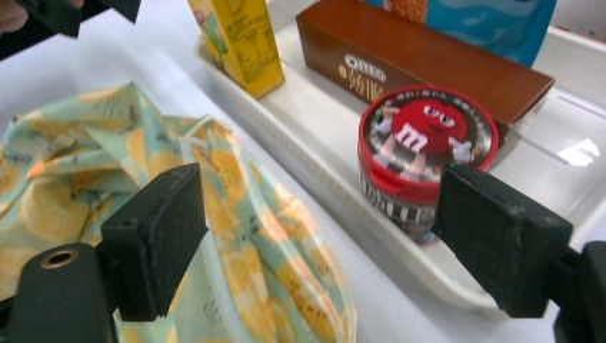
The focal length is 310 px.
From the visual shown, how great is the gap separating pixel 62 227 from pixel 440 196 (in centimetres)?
23.5

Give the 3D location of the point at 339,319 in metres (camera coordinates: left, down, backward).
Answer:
(-0.019, 0.075, -0.157)

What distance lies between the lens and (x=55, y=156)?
0.695 feet

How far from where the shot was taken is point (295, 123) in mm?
267

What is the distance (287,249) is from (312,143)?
0.104 metres

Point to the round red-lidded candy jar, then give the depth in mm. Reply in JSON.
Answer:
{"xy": [425, 152], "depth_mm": 142}

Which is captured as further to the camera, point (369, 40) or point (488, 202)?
point (369, 40)

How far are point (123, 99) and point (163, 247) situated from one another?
0.155 m

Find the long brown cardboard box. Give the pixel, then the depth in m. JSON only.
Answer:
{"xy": [420, 67], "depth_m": 0.202}

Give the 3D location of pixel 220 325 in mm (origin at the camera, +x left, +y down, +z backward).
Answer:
(31, 59, -119)

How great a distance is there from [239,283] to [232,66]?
0.187 metres

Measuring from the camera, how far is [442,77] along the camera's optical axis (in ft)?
0.635

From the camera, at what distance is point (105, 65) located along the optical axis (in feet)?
1.207

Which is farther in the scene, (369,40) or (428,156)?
(369,40)

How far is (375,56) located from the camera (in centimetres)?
21.6

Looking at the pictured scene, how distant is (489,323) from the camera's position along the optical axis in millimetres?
168

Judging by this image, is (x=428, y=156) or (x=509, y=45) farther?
(x=509, y=45)

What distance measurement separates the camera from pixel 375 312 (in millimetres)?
179

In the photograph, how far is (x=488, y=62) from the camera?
194 mm
